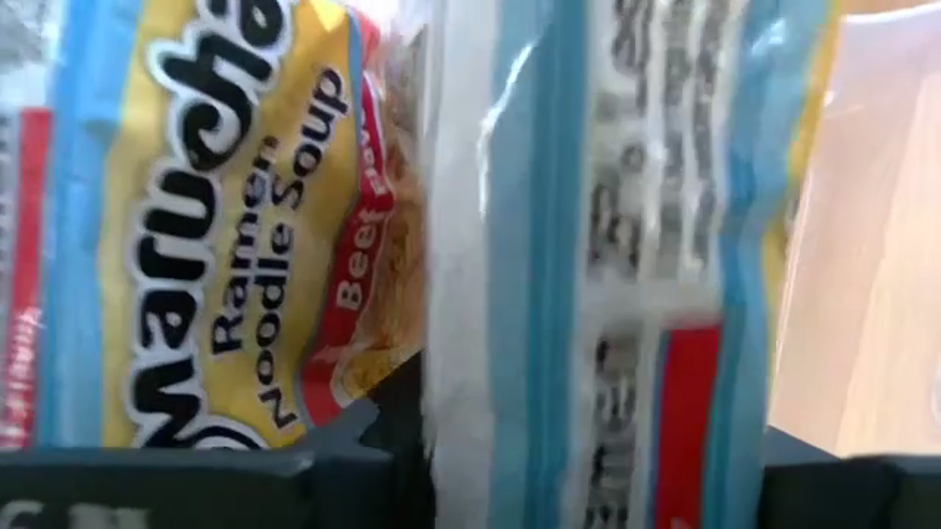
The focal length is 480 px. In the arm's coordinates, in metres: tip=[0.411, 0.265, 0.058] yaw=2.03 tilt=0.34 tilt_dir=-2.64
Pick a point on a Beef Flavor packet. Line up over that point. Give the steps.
Beef Flavor packet: pixel (221, 221)
Where the gripper would land: (518, 352)
Offset right in the picture ≈ -0.048 m
Offset up in the picture ≈ 0.027 m
Picture right, in the arm's axes = (cos(yaw), sin(yaw)) = (cos(2.03), sin(2.03)) = (-0.443, 0.896)
Picture up, in the arm's axes = (-sin(yaw), cos(yaw)) = (-0.896, -0.443)
Move = offset right * picture right + offset up * picture up = -0.048 * (-0.443, 0.896) + 0.027 * (-0.896, -0.443) = (-0.003, -0.055) m
New position = tip + move = (0.411, 0.265) + (-0.003, -0.055) = (0.408, 0.210) m
Distance to move = sqrt((-0.003)^2 + (-0.055)^2) = 0.055 m
Already lined up (within 0.02 m)? 0.055 >= 0.02, so no
